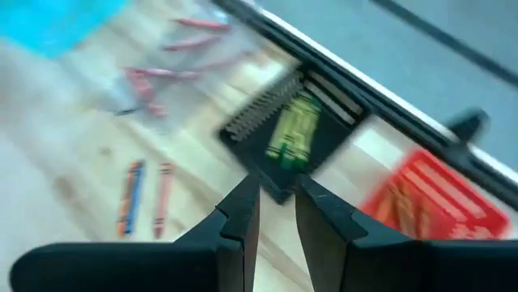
Operator: How far off is the black basket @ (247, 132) from the hand's fingertips (millimetres)?
Robot: 232 mm
Operator: How far off is the blue crayon from the hand's fingertips (millimetres)?
Robot: 284 mm
